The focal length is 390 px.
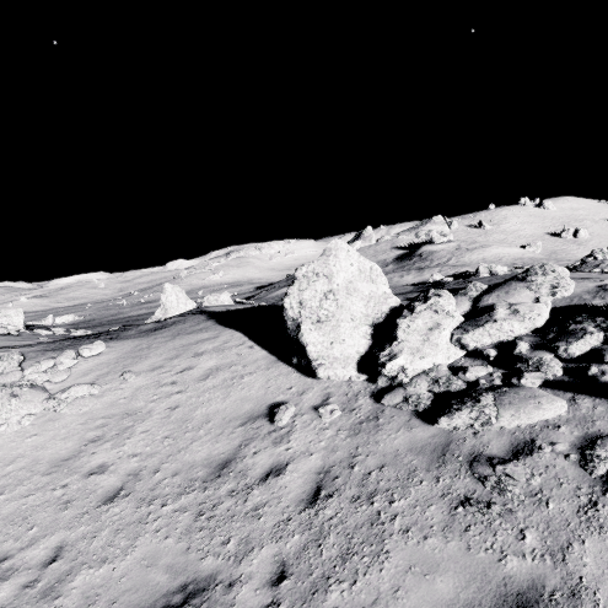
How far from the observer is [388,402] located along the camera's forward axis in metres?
8.26

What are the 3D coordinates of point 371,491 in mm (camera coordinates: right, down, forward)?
(1065, 3022, 6239)

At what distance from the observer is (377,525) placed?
18.5ft

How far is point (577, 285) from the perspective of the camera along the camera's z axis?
36.8 ft

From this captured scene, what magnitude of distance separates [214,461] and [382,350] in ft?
14.9

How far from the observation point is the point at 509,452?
6.17 m

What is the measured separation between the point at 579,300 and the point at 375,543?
27.7ft

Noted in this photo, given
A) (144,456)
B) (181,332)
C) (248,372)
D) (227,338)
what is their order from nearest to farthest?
(144,456), (248,372), (227,338), (181,332)

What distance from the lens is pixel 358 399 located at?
8769 mm

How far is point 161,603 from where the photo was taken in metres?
5.29

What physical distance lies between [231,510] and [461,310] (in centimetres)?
763

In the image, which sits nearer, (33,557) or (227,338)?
(33,557)

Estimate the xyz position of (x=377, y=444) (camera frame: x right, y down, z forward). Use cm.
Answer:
(134, 261, 724)

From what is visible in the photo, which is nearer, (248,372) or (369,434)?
(369,434)

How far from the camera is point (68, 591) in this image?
5786 mm

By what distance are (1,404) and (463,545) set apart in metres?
12.4

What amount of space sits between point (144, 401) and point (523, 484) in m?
9.18

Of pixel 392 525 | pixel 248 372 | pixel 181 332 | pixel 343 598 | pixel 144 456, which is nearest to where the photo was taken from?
pixel 343 598

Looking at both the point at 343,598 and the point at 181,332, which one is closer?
the point at 343,598

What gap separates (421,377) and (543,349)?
242 cm

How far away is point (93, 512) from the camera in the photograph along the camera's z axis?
7.22 metres

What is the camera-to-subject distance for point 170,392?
11.0m

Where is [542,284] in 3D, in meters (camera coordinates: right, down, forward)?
(6.11, -0.47, 10.41)
